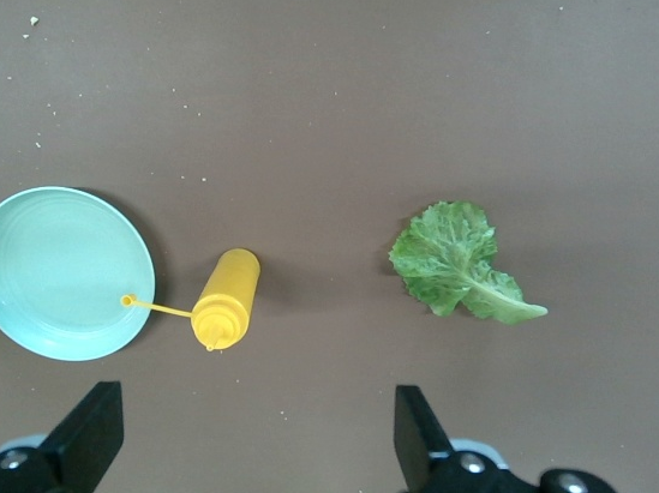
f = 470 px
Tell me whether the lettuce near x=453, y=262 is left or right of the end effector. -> Easy: right.
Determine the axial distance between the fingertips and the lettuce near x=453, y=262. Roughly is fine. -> 0.32 meters from the fingertips.
